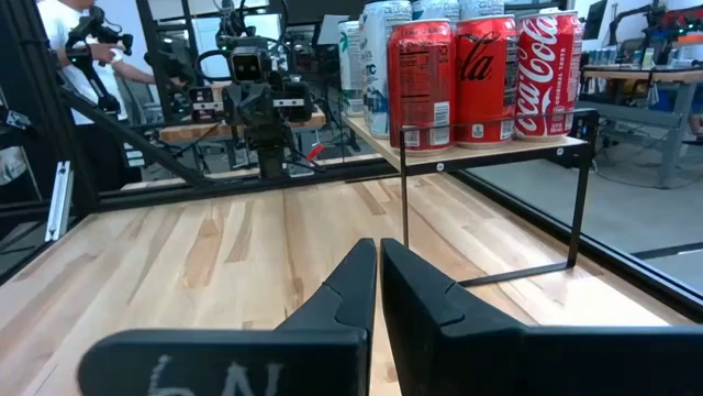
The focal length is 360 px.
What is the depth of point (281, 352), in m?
0.036
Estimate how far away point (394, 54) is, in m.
0.341
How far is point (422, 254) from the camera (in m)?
0.478
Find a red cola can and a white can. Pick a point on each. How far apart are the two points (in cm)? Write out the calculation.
Red cola can: at (484, 34), depth ≈ 34.1 cm
White can: at (349, 39), depth ≈ 58.5 cm
Gap in the image plane ≈ 16.5 cm
Depth gap = 58.5 − 34.1 = 24.4 cm
Distance = √(gap in the image plane² + depth gap²) = √(16.5² + 24.4²) = 29.5 cm
